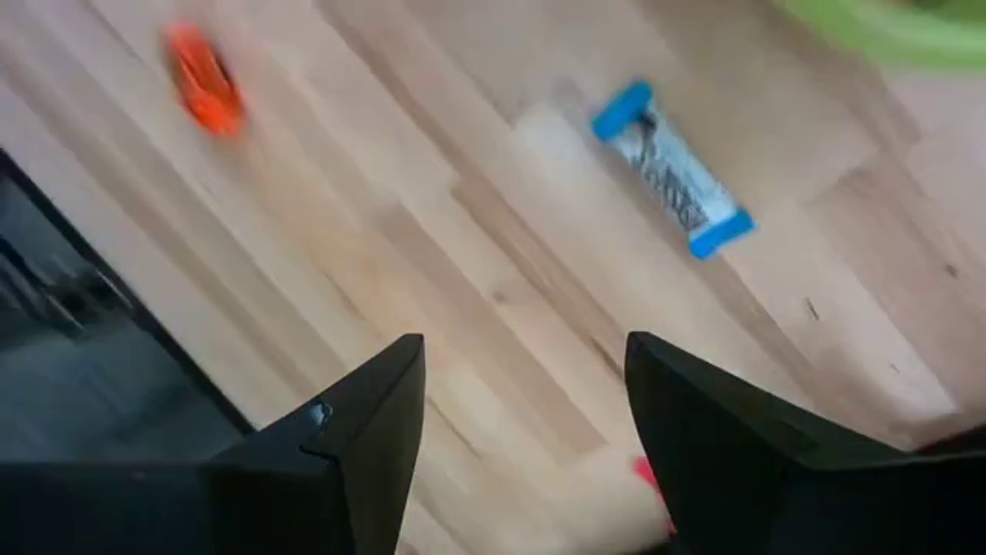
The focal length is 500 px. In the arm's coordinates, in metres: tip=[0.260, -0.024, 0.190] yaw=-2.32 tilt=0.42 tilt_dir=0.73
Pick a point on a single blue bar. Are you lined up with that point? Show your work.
Single blue bar: at (674, 171)
Where the gripper would land: (650, 209)
Offset right in the image: about 0.011 m
Offset up in the image: about 0.022 m
Image right, in the arm's axes = (cos(yaw), sin(yaw)) = (cos(-2.32), sin(-2.32)) = (-0.681, -0.732)
Image up, in the arm's axes = (-sin(yaw), cos(yaw)) = (0.732, -0.681)
Move = offset right * image right + offset up * image up = 0.011 * (-0.681, -0.732) + 0.022 * (0.732, -0.681) = (0.009, -0.023) m
Target = tip + move = (0.260, -0.024) + (0.009, -0.023) = (0.269, -0.047) m
Distance to move = sqrt(0.009^2 + (-0.023)^2) = 0.025 m
Lined up (within 0.02 m)? 0.025 >= 0.02, so no
